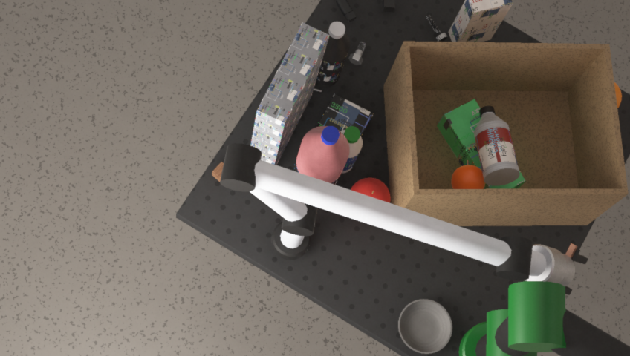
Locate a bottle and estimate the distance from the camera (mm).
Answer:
(333, 55), 2130 mm

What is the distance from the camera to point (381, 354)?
2.846m

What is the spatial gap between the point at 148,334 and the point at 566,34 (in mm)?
1448

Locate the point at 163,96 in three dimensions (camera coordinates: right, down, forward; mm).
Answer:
(-406, -218, 2990)

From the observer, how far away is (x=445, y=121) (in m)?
2.220

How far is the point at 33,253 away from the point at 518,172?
4.342 ft

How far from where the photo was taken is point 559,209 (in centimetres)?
212.5

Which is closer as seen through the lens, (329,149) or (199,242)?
(329,149)

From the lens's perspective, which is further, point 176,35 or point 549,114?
point 176,35

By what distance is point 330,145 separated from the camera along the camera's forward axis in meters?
1.924

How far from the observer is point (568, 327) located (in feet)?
5.742

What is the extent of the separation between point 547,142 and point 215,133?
1.012 meters

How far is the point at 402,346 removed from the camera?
2130 millimetres

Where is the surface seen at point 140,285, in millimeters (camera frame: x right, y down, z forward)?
(-444, 275, 2828)

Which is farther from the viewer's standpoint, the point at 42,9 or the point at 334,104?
the point at 42,9

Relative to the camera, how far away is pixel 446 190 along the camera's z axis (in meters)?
2.002

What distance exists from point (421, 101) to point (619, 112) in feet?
1.389

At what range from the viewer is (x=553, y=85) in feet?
7.535
